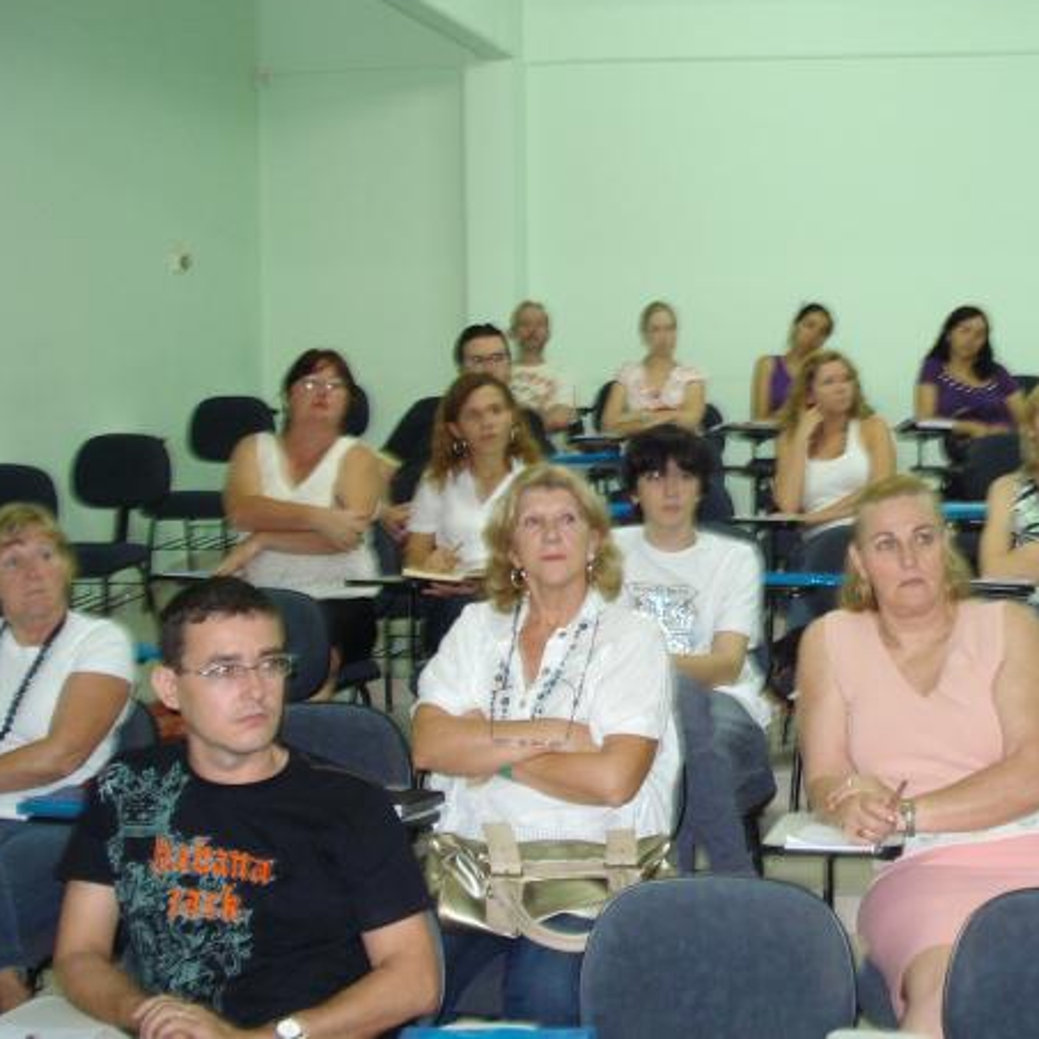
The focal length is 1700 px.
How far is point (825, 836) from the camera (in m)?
2.752
